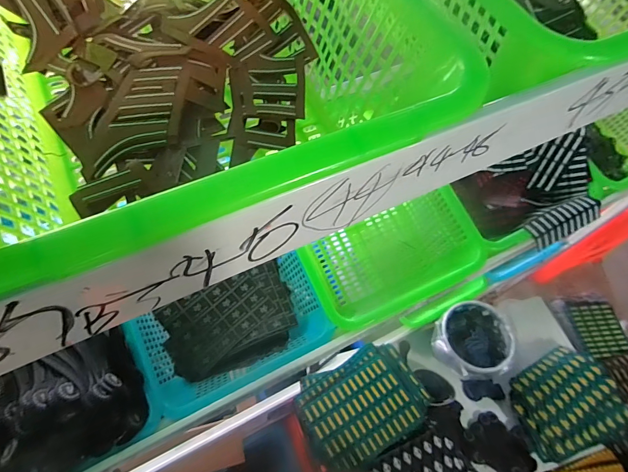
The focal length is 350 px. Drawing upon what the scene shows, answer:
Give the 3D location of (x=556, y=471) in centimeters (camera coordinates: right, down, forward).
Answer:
(55.3, 54.0, 81.0)

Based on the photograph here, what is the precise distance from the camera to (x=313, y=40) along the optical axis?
29.4cm

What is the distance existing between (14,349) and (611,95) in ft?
1.172

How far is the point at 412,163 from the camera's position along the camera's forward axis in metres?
0.180

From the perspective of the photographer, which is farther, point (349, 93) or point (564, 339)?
point (564, 339)

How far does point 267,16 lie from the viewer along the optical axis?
30.3 cm

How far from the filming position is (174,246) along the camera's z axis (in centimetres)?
13.7

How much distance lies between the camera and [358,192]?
17.6cm

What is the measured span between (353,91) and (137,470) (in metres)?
0.889

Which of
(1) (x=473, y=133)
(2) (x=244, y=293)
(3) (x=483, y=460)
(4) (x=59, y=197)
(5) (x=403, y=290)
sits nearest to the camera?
(1) (x=473, y=133)

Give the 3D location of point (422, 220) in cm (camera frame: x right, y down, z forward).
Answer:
(20.6, -2.8, 68.1)

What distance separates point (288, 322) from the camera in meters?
0.584

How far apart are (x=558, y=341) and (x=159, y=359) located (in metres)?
0.999

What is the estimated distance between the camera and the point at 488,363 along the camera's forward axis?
2.678 feet

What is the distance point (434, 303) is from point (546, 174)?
0.428m

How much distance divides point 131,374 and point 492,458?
2.633 ft

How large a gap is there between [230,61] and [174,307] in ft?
1.331

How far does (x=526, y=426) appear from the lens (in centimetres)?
81.3

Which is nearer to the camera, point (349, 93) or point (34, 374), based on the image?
point (349, 93)

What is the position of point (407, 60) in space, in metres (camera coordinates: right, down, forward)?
(0.057, -0.107, 0.222)

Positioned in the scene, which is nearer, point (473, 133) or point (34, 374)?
point (473, 133)

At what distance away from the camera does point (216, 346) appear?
56.2 centimetres

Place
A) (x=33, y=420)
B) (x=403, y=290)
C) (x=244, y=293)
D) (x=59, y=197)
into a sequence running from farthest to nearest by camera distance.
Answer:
(x=403, y=290) → (x=244, y=293) → (x=33, y=420) → (x=59, y=197)
